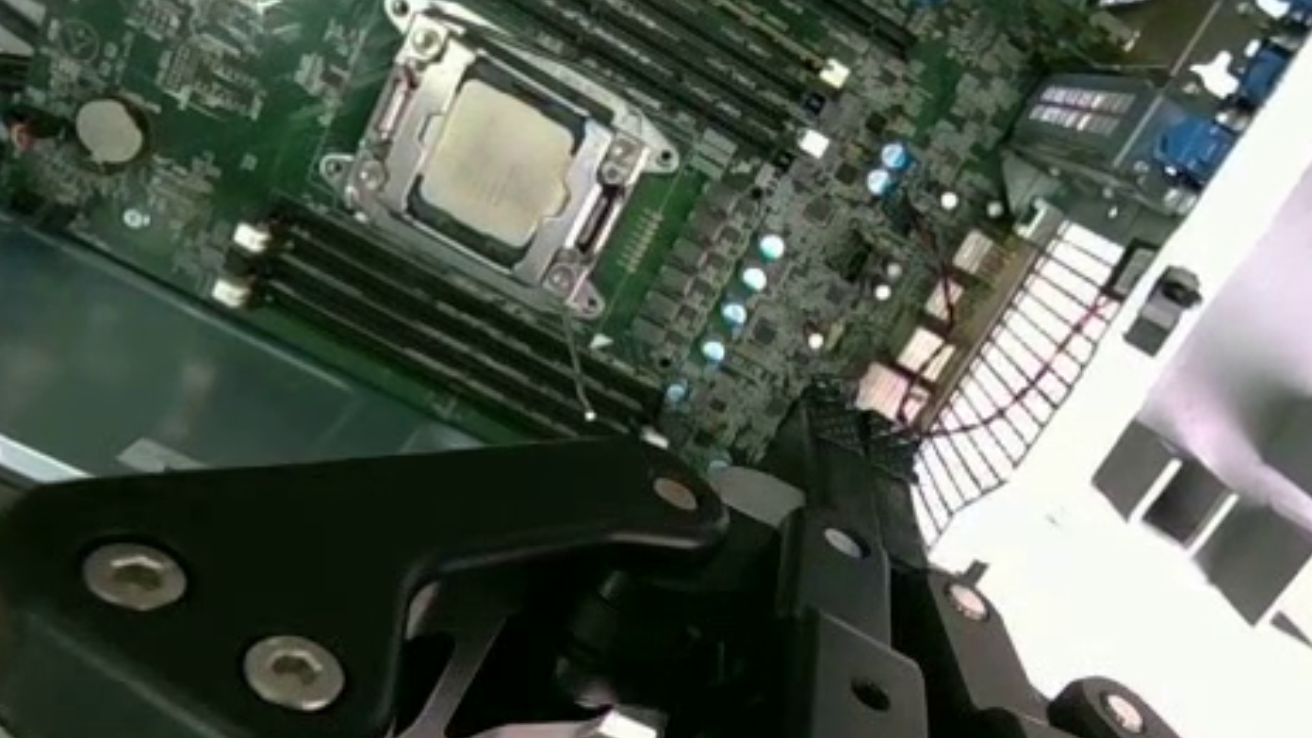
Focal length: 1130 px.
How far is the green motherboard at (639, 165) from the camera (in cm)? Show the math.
True size ~ 32.7 cm
Edge pixels: (9, 165), (1002, 165)
Size in pixels = 1002 - 9 = 993 px
Depth = focal length * true size / size in pixels = 1130 * 32.7 / 993 = 37.2 cm
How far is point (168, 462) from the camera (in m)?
0.29
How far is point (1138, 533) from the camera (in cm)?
44.8
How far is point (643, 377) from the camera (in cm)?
40.0
